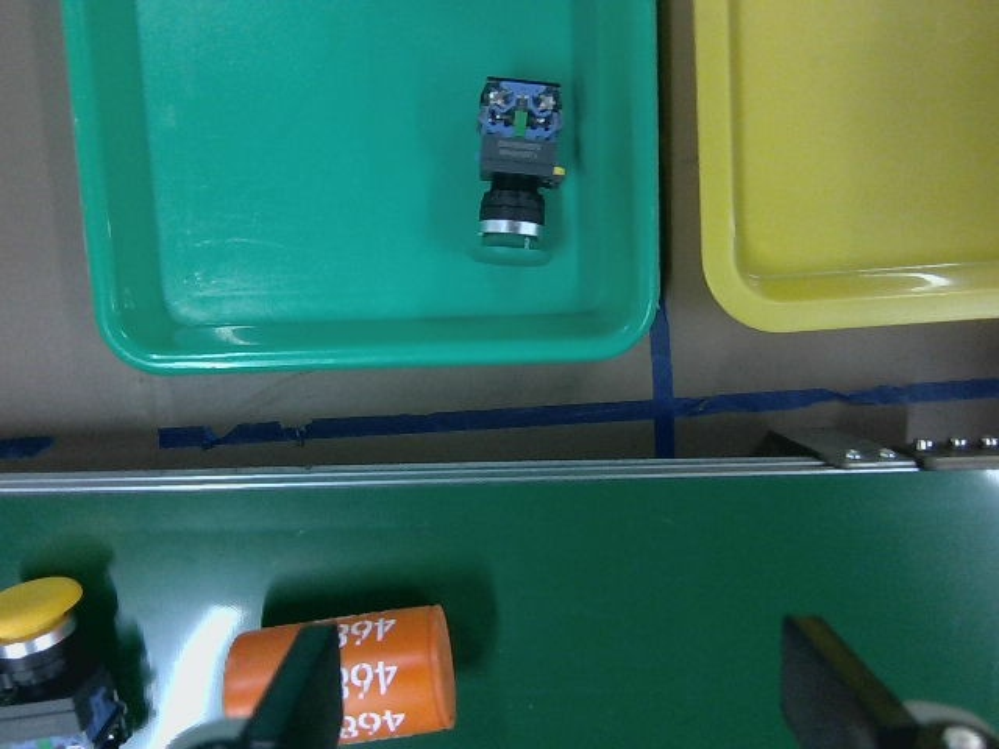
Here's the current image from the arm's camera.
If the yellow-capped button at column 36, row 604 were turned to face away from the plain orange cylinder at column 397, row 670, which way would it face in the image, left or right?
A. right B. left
B.
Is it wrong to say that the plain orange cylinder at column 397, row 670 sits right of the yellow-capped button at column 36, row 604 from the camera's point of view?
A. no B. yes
A.
